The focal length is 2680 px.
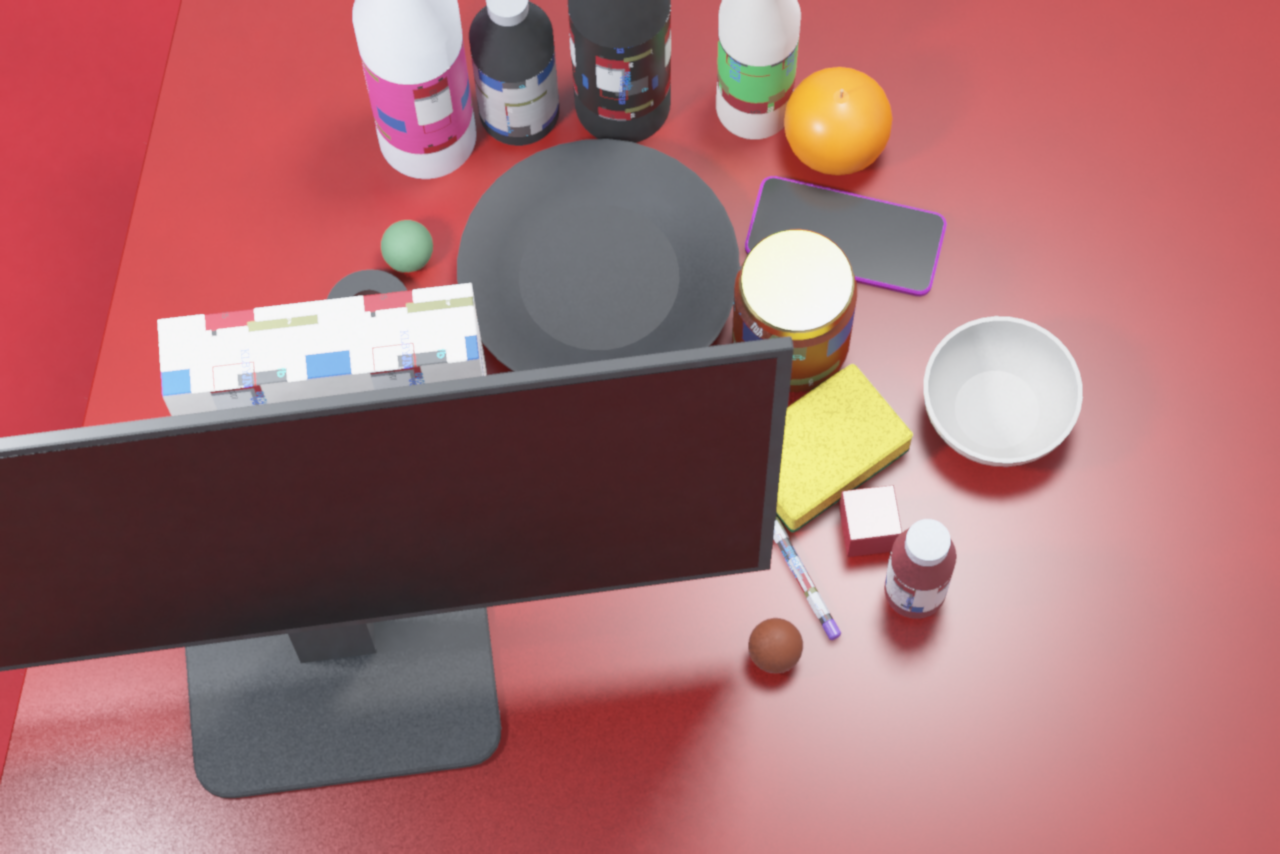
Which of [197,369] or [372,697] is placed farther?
[372,697]

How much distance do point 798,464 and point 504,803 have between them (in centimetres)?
32.5

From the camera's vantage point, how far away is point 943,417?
199.2cm

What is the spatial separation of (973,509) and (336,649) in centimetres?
47.8

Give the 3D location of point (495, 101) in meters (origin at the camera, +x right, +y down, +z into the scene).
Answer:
(-0.110, -0.247, 2.036)

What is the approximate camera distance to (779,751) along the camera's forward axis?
6.277 feet

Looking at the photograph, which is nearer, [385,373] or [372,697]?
[385,373]

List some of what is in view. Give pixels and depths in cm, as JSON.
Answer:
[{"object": "block", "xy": [869, 520], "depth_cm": 193.7}, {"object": "ball", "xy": [775, 645], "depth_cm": 190.2}]

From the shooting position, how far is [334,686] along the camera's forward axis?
6.314 feet

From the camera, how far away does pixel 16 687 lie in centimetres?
275.9

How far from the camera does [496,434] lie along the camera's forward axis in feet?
5.084

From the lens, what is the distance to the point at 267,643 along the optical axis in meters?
1.937

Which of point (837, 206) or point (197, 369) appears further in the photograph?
point (837, 206)

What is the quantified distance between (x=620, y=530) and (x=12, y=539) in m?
0.385

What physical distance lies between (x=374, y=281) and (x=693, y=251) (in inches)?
9.61

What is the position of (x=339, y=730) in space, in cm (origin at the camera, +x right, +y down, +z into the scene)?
(-21.4, 21.6, 191.2)

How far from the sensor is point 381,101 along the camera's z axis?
78.31 inches

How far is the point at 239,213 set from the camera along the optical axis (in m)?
2.077
